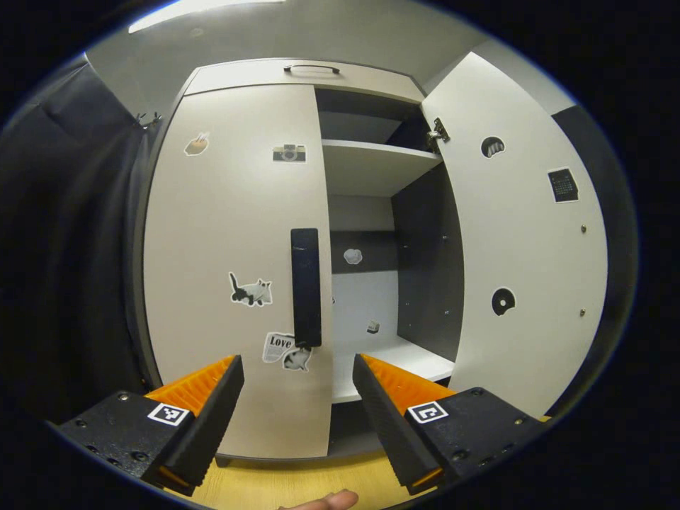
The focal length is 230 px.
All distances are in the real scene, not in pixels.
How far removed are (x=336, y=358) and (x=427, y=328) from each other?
21.3cm

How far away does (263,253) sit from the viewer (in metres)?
0.24

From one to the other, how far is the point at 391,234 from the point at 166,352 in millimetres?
571

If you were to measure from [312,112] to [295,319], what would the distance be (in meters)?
0.33

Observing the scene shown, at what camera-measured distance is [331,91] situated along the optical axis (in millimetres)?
304

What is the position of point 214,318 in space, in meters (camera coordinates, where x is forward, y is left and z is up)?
(0.220, 0.140, -0.083)

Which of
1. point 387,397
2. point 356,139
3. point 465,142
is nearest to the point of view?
point 387,397

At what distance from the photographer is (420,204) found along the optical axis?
18.00 inches

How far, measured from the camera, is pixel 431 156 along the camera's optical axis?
1.130ft

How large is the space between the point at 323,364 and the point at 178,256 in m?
0.23

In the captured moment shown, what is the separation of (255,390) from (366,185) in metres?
0.48

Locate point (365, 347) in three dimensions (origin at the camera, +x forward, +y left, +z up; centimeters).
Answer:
(50.8, -7.1, -25.2)

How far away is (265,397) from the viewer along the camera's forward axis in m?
0.23

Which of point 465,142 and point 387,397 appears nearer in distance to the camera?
point 387,397

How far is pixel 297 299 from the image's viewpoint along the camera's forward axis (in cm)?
21.9

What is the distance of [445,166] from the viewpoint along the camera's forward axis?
1.143 feet

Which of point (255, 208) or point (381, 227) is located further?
point (381, 227)

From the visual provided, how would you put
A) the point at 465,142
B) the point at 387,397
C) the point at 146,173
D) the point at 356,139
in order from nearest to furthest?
the point at 387,397 < the point at 146,173 < the point at 465,142 < the point at 356,139

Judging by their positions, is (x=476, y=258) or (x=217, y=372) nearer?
(x=217, y=372)

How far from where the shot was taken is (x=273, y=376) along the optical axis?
23.2 centimetres

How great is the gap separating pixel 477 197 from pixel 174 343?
1.540ft

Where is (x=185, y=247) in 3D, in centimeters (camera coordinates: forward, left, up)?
(21.7, 17.6, 1.1)

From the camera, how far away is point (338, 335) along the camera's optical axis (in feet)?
1.83
